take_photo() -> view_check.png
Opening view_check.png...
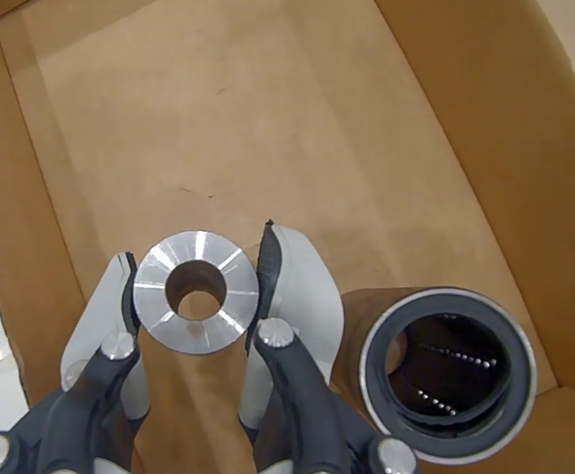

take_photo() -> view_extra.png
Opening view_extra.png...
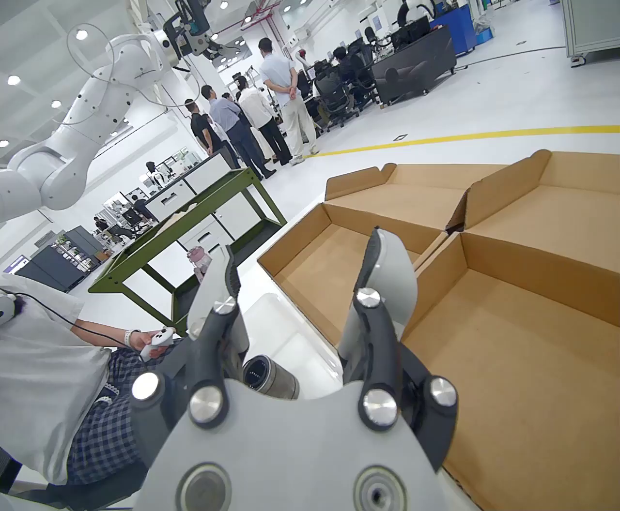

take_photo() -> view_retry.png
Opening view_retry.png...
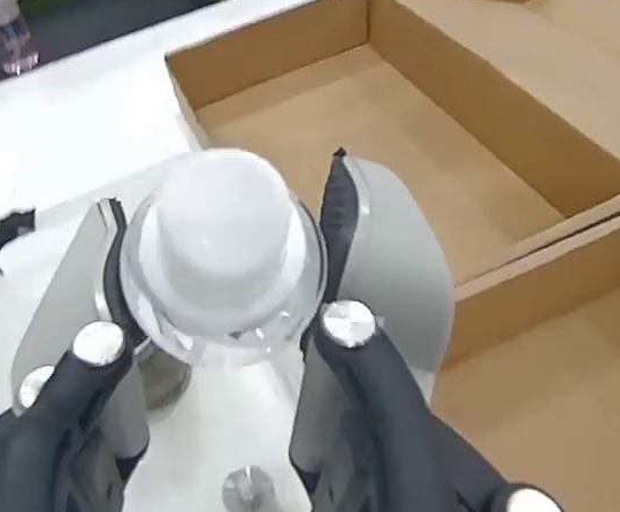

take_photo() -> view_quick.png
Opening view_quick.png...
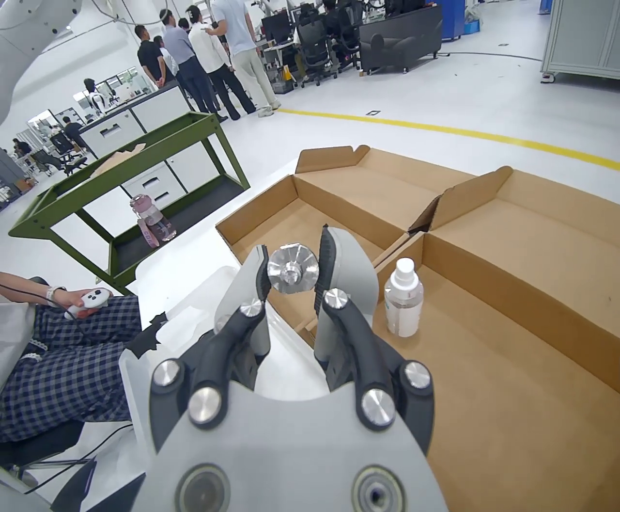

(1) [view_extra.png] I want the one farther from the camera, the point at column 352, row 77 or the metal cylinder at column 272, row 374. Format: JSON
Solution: {"estimate": "point at column 352, row 77"}
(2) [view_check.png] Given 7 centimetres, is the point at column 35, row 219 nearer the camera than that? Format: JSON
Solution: {"estimate": false}
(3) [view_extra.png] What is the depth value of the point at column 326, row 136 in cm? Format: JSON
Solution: {"estimate_cm": 417.2}
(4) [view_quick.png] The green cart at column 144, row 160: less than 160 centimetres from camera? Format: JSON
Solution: {"estimate": true}
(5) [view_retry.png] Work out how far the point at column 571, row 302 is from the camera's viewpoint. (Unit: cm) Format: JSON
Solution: {"estimate_cm": 35.7}
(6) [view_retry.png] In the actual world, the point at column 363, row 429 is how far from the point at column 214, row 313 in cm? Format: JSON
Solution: {"estimate_cm": 3.1}
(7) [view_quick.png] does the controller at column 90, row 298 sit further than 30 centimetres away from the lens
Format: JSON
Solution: {"estimate": true}
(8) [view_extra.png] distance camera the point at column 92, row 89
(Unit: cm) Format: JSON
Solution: {"estimate_cm": 43.1}
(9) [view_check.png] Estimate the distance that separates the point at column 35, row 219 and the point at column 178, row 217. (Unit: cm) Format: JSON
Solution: {"estimate_cm": 7.0}
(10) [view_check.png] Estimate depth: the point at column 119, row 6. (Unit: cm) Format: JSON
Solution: {"estimate_cm": 18.9}
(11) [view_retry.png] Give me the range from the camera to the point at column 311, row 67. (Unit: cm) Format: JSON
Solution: {"estimate_cm": 54.2}
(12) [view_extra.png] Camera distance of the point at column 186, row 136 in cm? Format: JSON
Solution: {"estimate_cm": 563.7}
